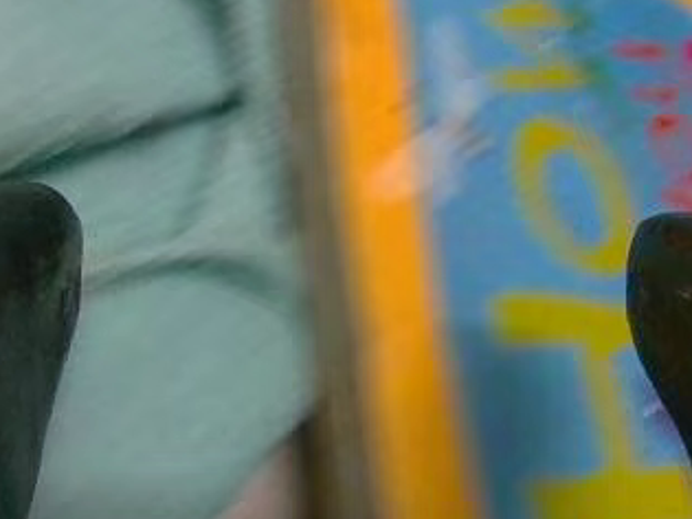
From the camera, the point at (x=578, y=238) is more distant than the point at (x=203, y=139) by 3 cm.
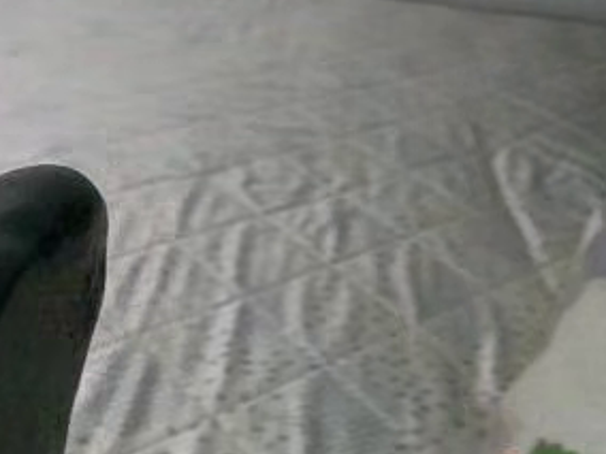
From the camera, the point at (x=429, y=84) is more distant than the point at (x=90, y=401) by 51 cm.
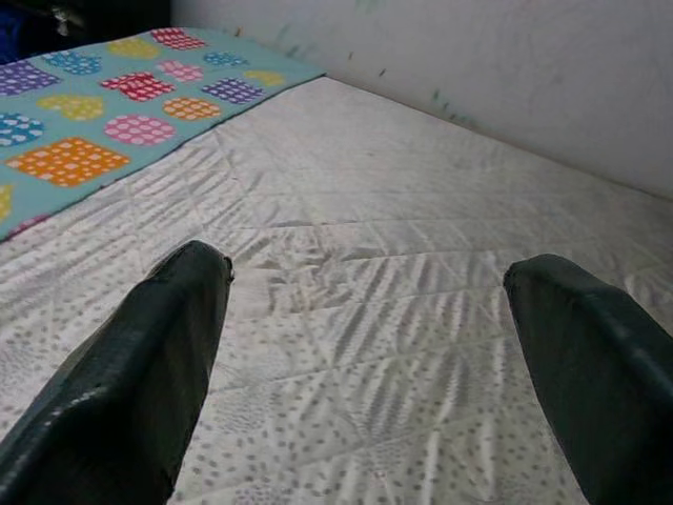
From the camera, the point at (x=652, y=241) is more distant than the point at (x=292, y=380) by 49 cm.
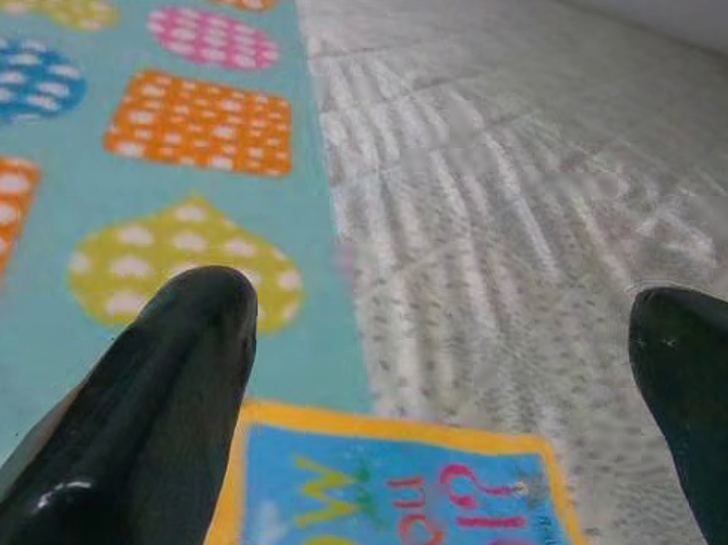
From the camera, the point at (x=706, y=162) is more distant than the point at (x=540, y=361) by 40 cm.
